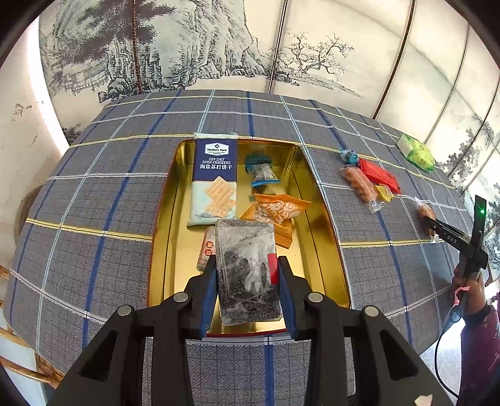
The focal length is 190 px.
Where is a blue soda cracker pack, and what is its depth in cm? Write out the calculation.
Location: (214, 168)
Edges: (192, 179), (236, 181)
Span in pixels = √((236 - 192)² + (181 - 179)²) = 44 px
True span ≈ 5.3 cm
Depth = focal length · true span / span in pixels = 190 · 5.3 / 44 = 22.9 cm
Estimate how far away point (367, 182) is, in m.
0.295
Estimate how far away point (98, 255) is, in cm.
18.4
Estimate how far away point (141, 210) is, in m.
0.231
